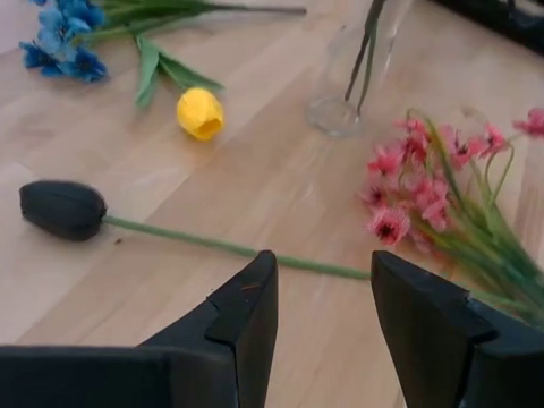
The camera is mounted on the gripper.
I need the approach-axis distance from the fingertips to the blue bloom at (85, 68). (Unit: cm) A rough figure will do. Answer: 21
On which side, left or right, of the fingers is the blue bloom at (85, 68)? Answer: left
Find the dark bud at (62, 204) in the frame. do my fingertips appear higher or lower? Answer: lower
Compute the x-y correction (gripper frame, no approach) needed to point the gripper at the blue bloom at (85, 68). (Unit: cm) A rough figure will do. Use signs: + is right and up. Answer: (-17, 6)
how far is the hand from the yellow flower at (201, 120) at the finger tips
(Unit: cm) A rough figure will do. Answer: 19
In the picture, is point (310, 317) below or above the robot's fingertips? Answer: below
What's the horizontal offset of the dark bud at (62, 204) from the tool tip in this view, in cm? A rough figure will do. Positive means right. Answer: -14
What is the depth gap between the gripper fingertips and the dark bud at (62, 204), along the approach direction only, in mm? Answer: 95
